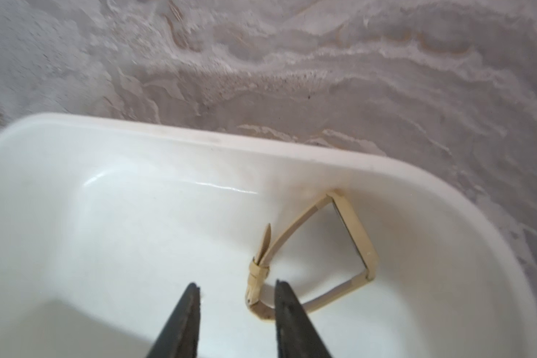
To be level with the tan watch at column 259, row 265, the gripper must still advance 33 millimetres.
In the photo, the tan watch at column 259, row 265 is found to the right of the gripper.
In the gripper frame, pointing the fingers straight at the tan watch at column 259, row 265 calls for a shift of 10 millimetres right and 21 millimetres down.
